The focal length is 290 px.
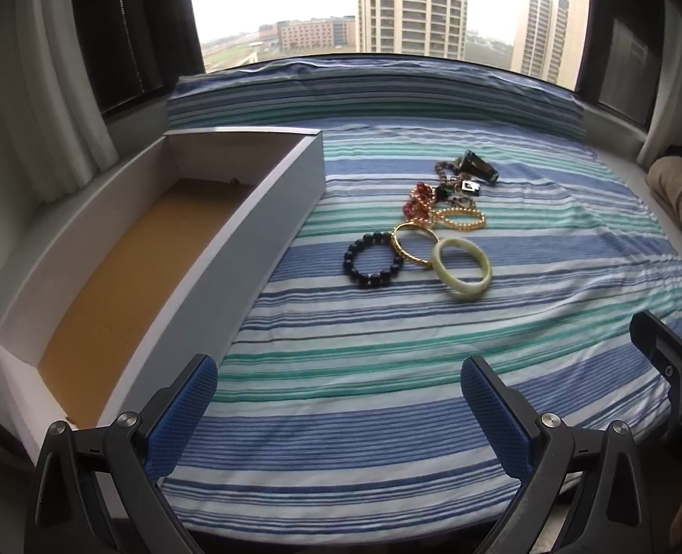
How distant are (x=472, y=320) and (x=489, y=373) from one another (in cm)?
21.2

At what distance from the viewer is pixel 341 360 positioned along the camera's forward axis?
0.880 ft

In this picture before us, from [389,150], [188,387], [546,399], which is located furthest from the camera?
[389,150]

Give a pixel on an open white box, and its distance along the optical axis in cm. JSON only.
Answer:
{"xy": [255, 226], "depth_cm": 27.0}

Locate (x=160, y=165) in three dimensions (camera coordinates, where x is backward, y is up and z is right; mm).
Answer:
(-423, 201, -324)

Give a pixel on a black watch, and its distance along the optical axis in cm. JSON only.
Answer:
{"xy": [477, 167], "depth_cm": 43.3}

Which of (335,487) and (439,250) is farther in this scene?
(439,250)

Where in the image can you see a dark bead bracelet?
(371,259)

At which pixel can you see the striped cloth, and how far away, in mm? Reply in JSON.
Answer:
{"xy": [386, 386], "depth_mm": 250}

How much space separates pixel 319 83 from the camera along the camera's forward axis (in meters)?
0.56

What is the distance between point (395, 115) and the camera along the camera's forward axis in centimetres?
61.5

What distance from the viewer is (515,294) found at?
303 mm

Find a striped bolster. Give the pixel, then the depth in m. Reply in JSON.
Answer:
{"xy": [386, 94], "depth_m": 0.585}

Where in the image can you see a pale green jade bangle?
[461, 268]

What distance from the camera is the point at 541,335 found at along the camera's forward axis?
26.7 centimetres

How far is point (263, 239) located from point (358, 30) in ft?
2.38

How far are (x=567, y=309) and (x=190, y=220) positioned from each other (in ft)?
1.79

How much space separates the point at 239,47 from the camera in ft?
1.96

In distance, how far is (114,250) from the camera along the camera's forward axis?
1.218 feet

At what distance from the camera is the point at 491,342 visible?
10.53 inches

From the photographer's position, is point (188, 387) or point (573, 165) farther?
point (573, 165)

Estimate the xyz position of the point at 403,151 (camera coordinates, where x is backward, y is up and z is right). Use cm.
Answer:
(-49.9, 23.3, 11.8)

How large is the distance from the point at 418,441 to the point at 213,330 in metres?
0.21
